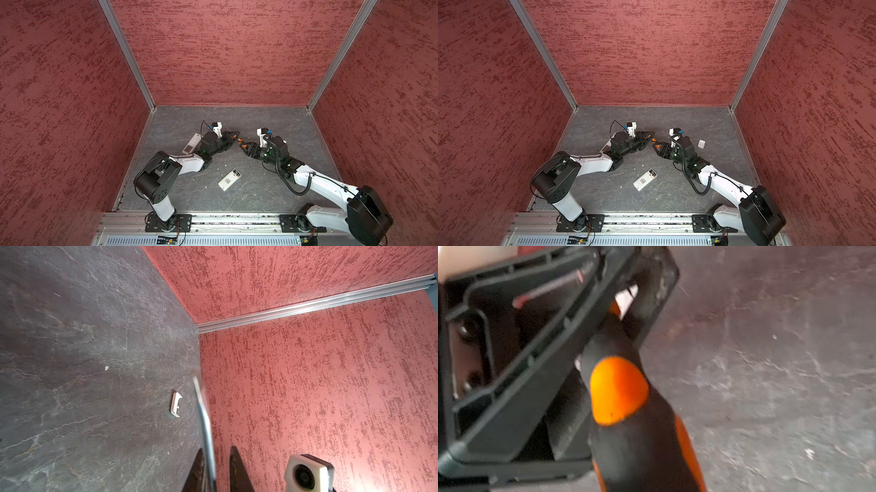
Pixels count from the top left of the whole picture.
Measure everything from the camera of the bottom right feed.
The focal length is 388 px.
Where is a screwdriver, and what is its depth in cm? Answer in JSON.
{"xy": [647, 460], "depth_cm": 9.2}
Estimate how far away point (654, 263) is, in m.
0.127
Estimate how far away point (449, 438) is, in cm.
11.7
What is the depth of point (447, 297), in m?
0.143
